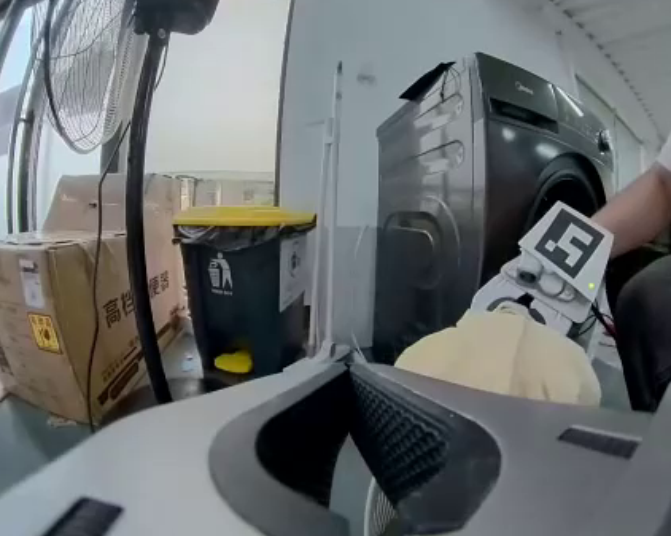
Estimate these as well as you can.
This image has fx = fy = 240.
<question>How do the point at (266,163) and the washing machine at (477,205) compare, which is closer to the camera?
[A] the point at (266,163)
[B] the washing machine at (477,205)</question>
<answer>B</answer>
